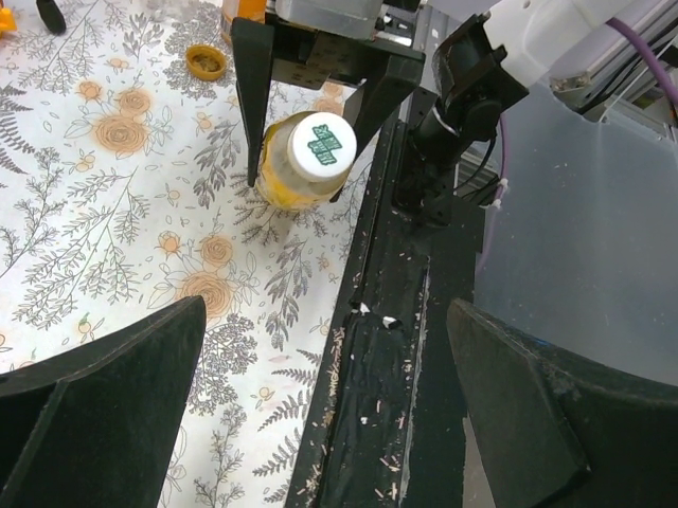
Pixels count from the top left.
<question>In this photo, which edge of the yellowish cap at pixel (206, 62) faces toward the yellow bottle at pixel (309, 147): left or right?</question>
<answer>Right</answer>
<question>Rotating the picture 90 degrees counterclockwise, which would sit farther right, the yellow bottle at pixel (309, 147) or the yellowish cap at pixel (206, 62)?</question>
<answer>The yellow bottle</answer>
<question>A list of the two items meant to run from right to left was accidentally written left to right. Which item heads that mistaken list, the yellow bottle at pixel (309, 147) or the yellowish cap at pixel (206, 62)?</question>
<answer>The yellowish cap</answer>
